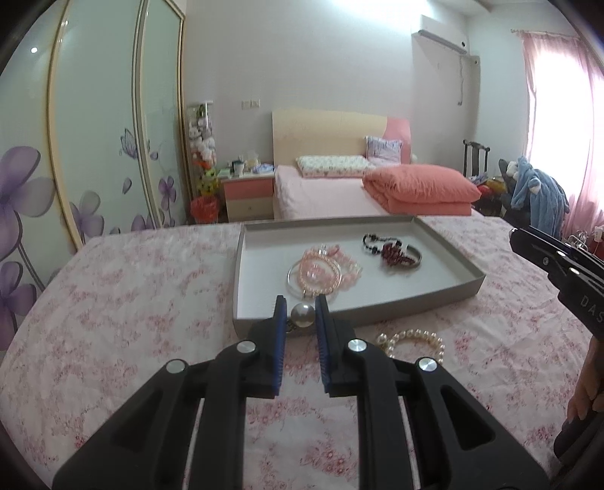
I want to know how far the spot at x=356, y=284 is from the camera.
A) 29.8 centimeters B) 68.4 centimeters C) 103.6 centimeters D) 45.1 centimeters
A
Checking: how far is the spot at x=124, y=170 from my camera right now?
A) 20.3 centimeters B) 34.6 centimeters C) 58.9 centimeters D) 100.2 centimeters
D
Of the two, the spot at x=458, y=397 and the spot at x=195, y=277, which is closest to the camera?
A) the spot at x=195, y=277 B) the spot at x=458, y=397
B
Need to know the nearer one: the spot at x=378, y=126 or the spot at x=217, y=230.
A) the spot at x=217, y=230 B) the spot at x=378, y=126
A
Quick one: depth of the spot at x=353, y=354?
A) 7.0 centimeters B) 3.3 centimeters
A
